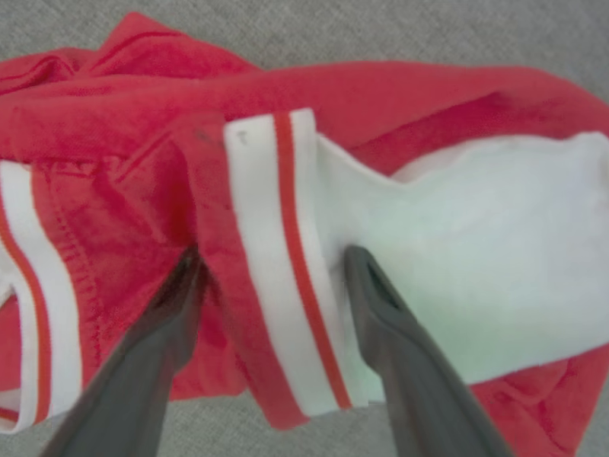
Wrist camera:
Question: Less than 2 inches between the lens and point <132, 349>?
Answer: No

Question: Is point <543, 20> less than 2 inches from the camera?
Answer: No

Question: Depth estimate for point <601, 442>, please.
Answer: 8.2 inches

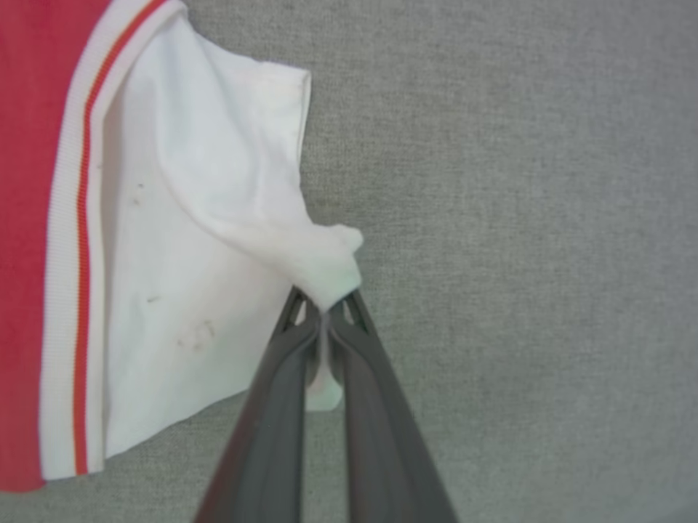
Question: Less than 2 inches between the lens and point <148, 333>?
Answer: No

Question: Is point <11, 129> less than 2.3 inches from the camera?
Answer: No

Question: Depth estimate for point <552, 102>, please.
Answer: 5.8 inches

